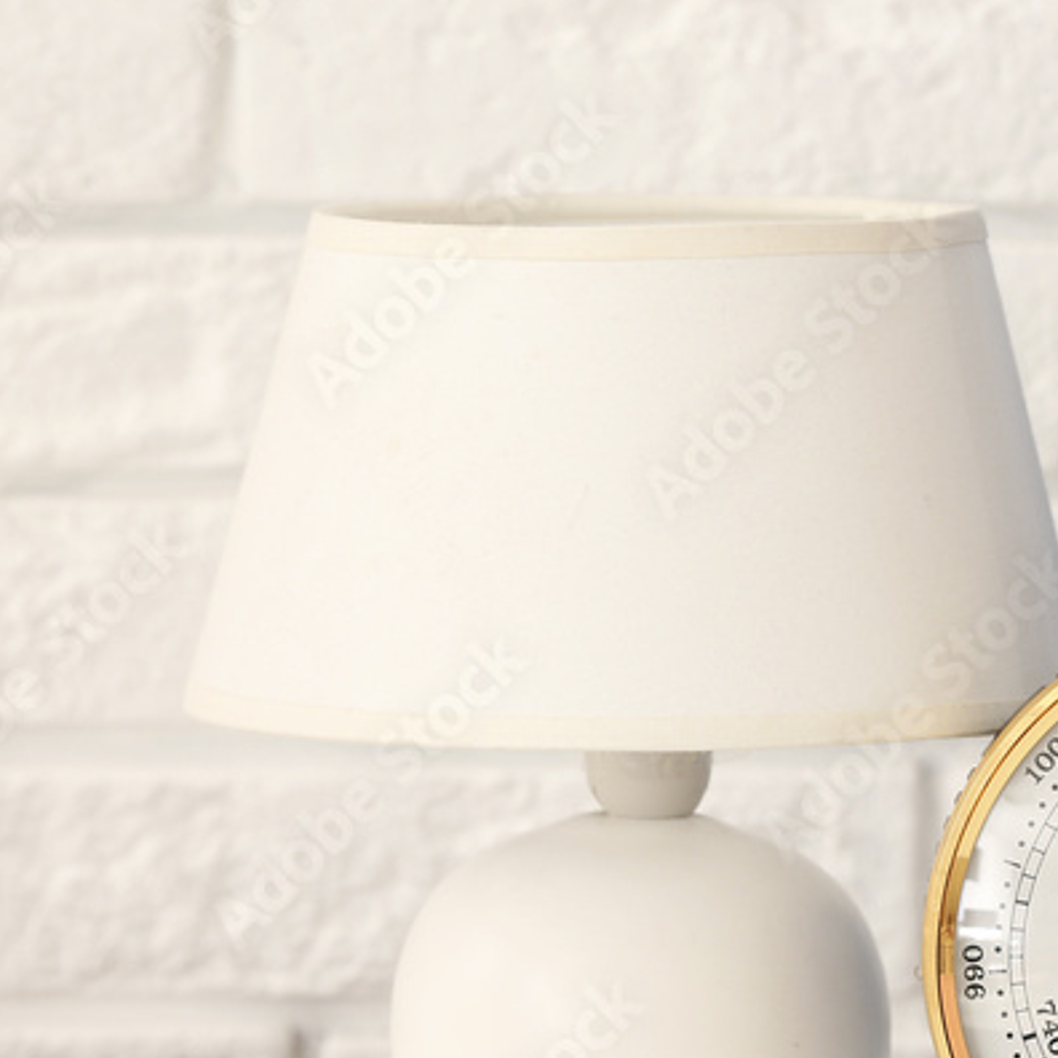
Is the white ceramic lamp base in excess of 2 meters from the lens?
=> nope
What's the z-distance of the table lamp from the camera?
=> Approximately 0.786 meters.
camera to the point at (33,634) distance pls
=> That's 1.049 meters.
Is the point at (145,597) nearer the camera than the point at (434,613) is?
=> nope
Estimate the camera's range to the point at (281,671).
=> 0.810 meters.
